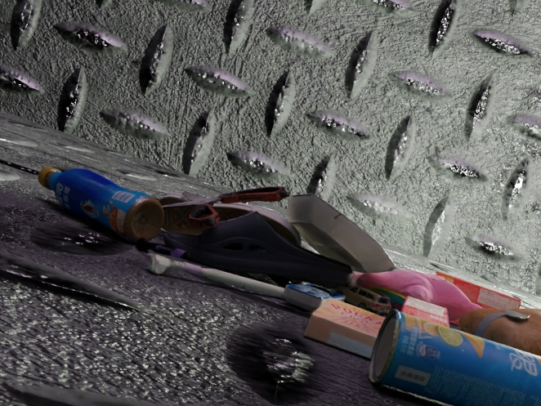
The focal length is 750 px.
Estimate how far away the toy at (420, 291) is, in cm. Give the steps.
Edges: (355, 272), (464, 315)
True span parallel to the image plane ≈ 18.1 cm
Span in pixels = √((464 - 355)² + (315 - 272)²) = 117 px
Distance from the camera = focal length × true span / span in pixels = 750 × 18.1 / 117 = 116.0 cm
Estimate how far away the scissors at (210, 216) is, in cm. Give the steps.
Edges: (171, 215), (289, 194)
True span parallel to the image plane ≈ 16.8 cm
Span in pixels = √((289 - 171)² + (215 - 194)²) = 120 px
Distance from the camera = focal length × true span / span in pixels = 750 × 16.8 / 120 = 105.0 cm
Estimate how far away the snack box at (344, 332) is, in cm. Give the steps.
Edges: (311, 313), (376, 338)
True span parallel to the image plane ≈ 7.7 cm
Span in pixels = √((376 - 311)² + (338 - 313)²) = 70 px
Distance from the camera = focal length × true span / span in pixels = 750 × 7.7 / 70 = 82.5 cm
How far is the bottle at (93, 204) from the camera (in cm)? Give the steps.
Edges: (41, 169), (161, 229)
True span parallel to the image plane ≈ 18.0 cm
Span in pixels = √((161 - 41)² + (229 - 169)²) = 134 px
Distance from the camera = focal length × true span / span in pixels = 750 × 18.0 / 134 = 100.7 cm
